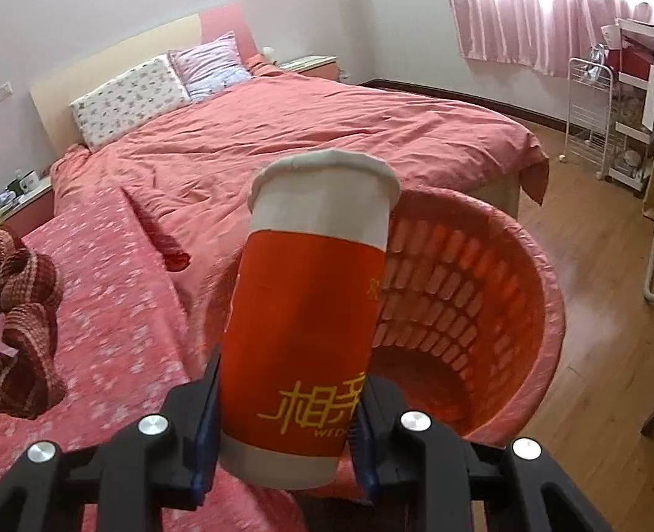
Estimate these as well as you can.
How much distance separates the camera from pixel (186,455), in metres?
Looks like 0.069 m.
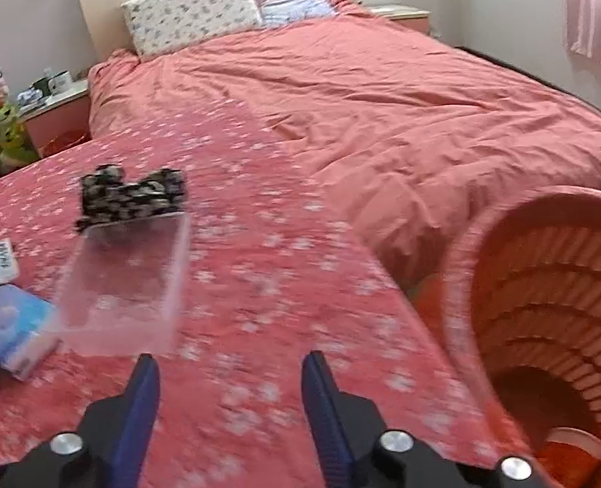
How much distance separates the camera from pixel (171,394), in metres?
Looks like 0.184 m.
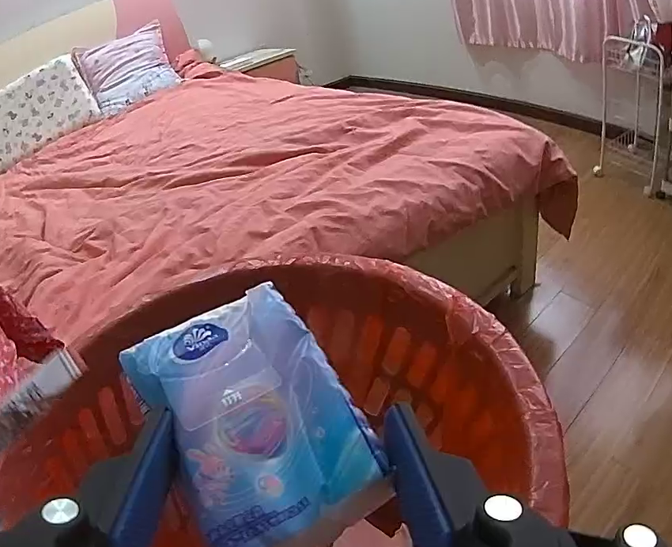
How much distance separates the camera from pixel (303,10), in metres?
Looks like 2.687 m.
